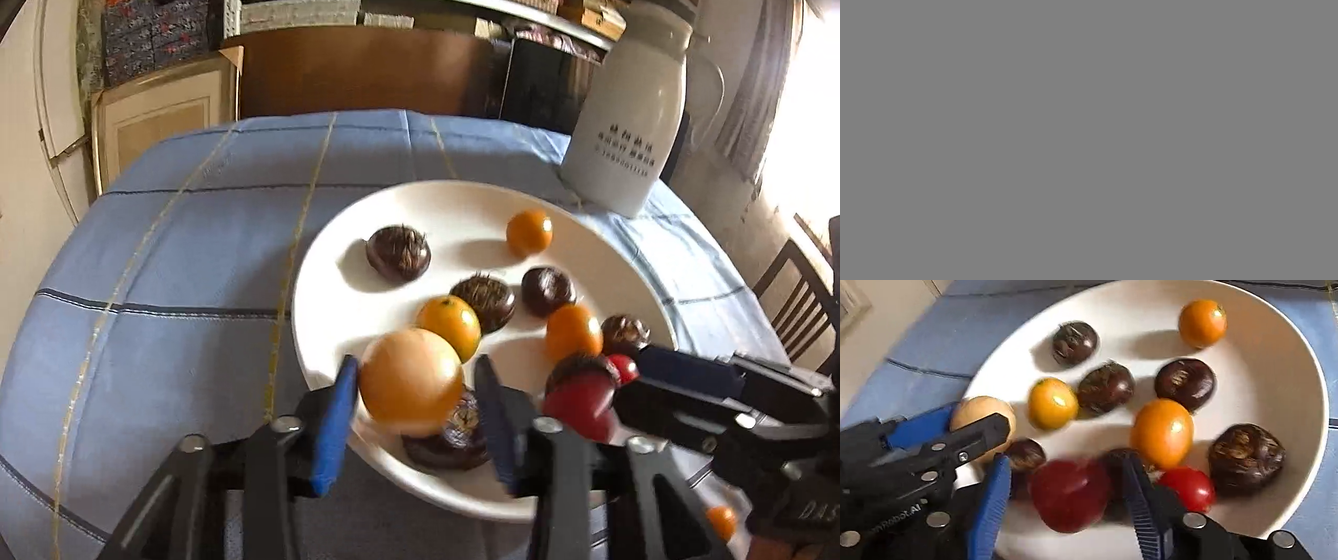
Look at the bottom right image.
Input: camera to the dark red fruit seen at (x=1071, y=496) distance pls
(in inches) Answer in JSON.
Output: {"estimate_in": 5}
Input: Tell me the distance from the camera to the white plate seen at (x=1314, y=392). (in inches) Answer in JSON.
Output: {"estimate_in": 5}
